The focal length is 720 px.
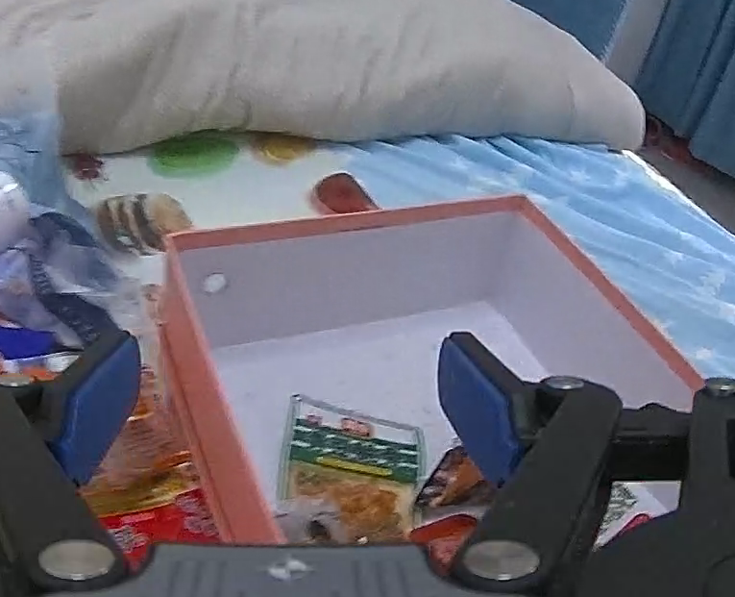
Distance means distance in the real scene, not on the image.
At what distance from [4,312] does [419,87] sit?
0.530m

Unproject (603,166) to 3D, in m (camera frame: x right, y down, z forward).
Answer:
(0.308, -0.161, 0.886)

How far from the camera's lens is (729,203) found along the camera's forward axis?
84.38 inches

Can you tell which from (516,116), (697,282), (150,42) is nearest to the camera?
(150,42)

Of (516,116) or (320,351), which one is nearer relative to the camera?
(320,351)

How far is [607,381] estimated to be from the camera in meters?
0.536

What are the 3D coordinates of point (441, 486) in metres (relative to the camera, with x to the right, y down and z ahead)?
(0.052, 0.130, 0.482)

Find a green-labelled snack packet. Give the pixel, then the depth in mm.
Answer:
(353, 456), 494 mm

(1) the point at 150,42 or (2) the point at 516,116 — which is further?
(2) the point at 516,116

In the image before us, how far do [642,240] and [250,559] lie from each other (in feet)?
2.610

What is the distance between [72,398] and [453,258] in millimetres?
515

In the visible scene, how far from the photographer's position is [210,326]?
0.538 meters

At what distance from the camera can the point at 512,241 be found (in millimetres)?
614

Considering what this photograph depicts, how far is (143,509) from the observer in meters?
0.436

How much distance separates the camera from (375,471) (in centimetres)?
48.9

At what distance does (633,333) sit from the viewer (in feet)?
1.654

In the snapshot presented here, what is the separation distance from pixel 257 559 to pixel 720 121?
8.063ft

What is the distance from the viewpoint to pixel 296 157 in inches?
30.95
